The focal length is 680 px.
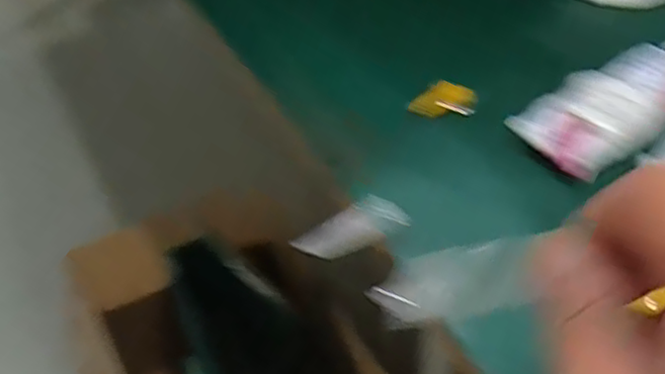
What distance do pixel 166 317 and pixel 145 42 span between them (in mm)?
812

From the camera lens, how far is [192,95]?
168.4 centimetres

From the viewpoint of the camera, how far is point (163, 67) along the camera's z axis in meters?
1.637

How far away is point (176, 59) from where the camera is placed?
5.427ft

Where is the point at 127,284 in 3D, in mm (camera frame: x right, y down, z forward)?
(-463, 220, 1541)

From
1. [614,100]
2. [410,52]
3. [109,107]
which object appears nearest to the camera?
[614,100]

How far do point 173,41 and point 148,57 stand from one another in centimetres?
7.1

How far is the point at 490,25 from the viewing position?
0.668 metres

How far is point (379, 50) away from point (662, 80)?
0.862 ft

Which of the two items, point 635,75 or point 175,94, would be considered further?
point 175,94

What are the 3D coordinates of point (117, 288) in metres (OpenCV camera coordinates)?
(-0.484, 0.229, 1.543)

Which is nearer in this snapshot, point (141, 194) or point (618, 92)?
point (618, 92)

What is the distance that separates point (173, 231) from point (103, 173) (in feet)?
0.869

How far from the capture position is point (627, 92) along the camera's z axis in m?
0.443

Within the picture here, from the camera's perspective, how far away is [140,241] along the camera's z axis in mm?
1502

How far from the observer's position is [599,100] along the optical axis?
0.439 metres

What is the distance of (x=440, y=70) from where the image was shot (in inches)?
25.94

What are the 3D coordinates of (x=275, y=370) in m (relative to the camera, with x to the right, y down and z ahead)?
(-0.078, 0.252, 0.938)

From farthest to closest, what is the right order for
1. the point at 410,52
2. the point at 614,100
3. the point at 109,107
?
the point at 109,107 > the point at 410,52 > the point at 614,100

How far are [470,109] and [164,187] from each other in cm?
133.6

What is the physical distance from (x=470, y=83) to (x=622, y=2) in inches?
6.42

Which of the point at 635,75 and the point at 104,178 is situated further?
the point at 104,178

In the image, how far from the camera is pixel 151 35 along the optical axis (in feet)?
5.268
